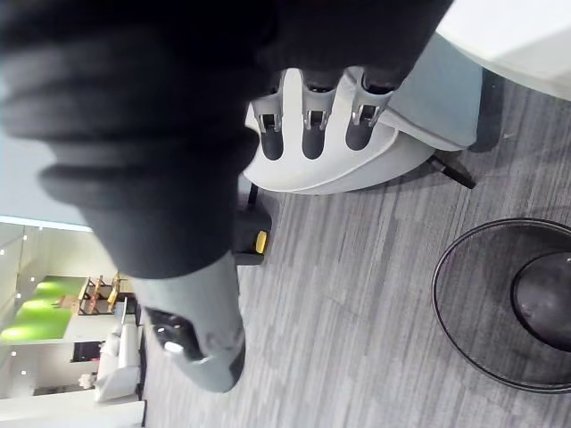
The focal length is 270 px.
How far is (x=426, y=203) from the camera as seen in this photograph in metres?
0.729

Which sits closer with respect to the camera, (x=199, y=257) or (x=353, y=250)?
(x=199, y=257)

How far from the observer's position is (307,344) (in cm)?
107.9

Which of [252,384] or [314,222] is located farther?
[252,384]

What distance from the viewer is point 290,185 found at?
68.3cm

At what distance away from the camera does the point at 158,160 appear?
0.045 meters

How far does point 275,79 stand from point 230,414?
1.941m

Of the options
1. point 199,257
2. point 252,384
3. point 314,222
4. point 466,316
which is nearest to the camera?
point 199,257

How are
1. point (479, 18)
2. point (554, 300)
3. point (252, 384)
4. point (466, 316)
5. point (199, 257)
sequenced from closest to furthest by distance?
point (199, 257), point (479, 18), point (554, 300), point (466, 316), point (252, 384)

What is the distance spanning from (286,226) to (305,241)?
7.67 inches

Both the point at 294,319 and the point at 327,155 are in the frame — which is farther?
the point at 294,319

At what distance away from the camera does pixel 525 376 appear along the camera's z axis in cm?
50.9

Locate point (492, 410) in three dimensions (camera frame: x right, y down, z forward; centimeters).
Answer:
(44.1, 38.6, 54.2)

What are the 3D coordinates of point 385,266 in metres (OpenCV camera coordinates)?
(0.326, 0.131, 0.813)

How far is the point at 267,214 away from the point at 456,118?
1.140 m

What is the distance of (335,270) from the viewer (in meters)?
1.000

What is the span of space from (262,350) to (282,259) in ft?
1.583

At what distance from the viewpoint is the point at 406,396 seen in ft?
2.286

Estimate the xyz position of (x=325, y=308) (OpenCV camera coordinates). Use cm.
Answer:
(18.0, 32.7, 101.9)

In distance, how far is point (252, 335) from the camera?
4.921ft

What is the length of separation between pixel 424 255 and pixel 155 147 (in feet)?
2.595

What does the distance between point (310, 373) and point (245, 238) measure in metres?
0.719

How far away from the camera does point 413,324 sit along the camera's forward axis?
712 mm
